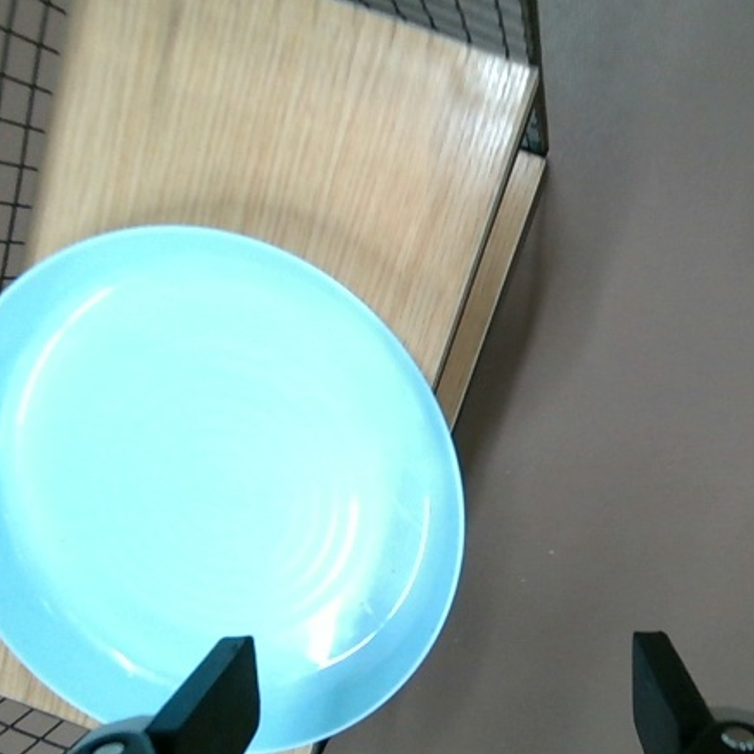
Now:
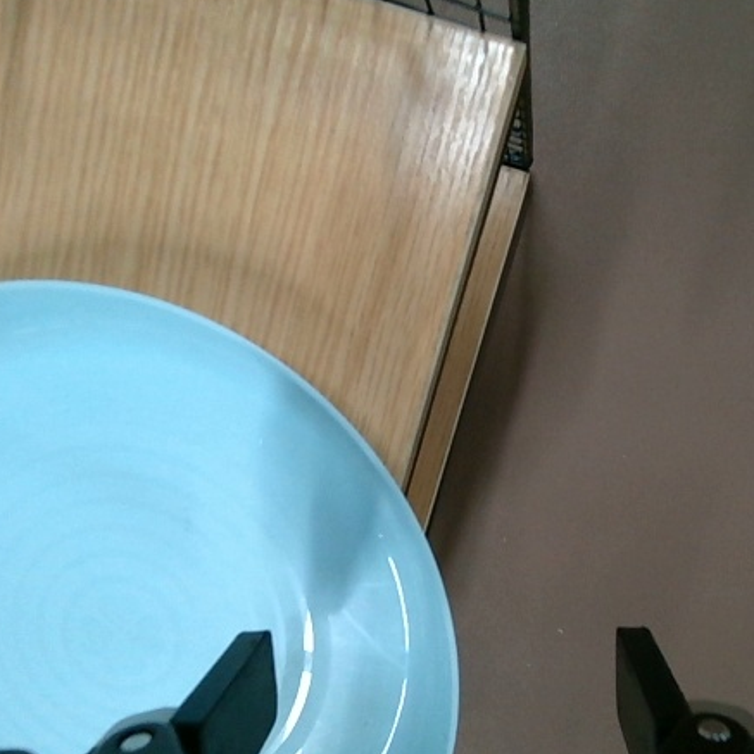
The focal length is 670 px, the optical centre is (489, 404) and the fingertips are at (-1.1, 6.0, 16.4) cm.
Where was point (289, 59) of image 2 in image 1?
[364, 72]
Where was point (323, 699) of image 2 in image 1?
[363, 551]
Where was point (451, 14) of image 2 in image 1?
[484, 43]
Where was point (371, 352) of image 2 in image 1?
[413, 291]
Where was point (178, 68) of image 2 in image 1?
[282, 75]
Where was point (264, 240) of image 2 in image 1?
[339, 204]
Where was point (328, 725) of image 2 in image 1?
[365, 571]
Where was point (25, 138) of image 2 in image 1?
[167, 121]
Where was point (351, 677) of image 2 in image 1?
[384, 535]
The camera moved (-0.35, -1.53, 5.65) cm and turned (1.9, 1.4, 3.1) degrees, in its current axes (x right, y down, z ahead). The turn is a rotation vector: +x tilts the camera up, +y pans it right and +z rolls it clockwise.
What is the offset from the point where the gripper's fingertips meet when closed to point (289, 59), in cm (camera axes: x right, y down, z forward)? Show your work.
Match in image 1: (364, 72)
Lens distortion: small
Without the rotation = (364, 72) rotated by (-1.9, -1.4, -3.1) degrees = (332, 105)
Shift in y = 105 - 59 = 46 px
Pixels from centre = 105 - 404 = -299 px
Depth = (focal length · move down - pixels from centre · move ahead) / shift = (670 · (-1.53) - (-299) · 5.65) / 46 = (-1025.1 - (-1689.35)) / 46 = 664.25 / 46 = 14.4 cm
Right of the camera = (x - centre x) · depth / focal length = (289 - 489) · 14.4 / 670 = -4.3 cm
Down from the camera = (y - centre y) · depth / focal length = (59 - 404) · 14.4 / 670 = -7.4 cm
Offset = (right, down, depth) - fingertips = (-4.3, -7.4, 14.4) - (-1.1, 6.0, 16.4) = (-3.2, -13.4, -2.0) cm
Would the fingertips close on that exact spot? no
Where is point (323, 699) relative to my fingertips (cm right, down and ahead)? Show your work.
Match in image 1: (363, 551)
Lens distortion: small
Without the rotation = (363, 551) rotated by (-1.9, -1.4, -3.1) degrees = (354, 582)
Shift in y = 582 - 699 = -117 px
Pixels from centre = 582 - 404 = 178 px
Depth = (focal length · move down - pixels from centre · move ahead) / shift = (670 · (-1.53) - 178 · 5.65) / (-117) = (-1025.1 - 1005.7) / (-117) = -2030.8 / (-117) = 17.4 cm
Right of the camera = (x - centre x) · depth / focal length = (323 - 489) · 17.4 / 670 = -4.3 cm
Down from the camera = (y - centre y) · depth / focal length = (699 - 404) · 17.4 / 670 = 7.7 cm
Offset = (right, down, depth) - fingertips = (-4.3, 7.7, 17.4) - (-1.1, 6.0, 16.4) = (-3.2, 1.7, 1.0) cm
Would the fingertips close on that exact spot? no
